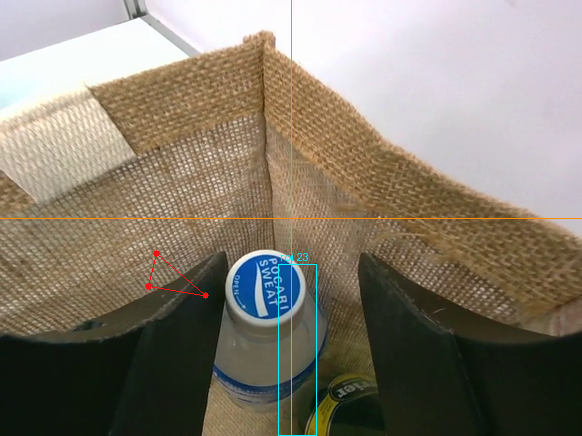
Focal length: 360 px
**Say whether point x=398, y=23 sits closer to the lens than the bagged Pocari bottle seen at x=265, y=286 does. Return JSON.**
{"estimate": false}

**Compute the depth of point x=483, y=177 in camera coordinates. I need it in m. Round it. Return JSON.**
{"estimate_m": 0.33}

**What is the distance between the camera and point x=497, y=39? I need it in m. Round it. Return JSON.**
{"estimate_m": 0.26}

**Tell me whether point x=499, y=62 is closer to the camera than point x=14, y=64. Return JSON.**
{"estimate": true}

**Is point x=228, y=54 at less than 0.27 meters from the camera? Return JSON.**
{"estimate": true}

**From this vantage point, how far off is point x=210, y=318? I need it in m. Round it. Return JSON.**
{"estimate_m": 0.12}

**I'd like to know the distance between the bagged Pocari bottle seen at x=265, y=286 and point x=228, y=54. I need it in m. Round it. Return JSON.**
{"estimate_m": 0.08}

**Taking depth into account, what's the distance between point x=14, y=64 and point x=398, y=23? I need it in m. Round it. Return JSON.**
{"estimate_m": 0.58}

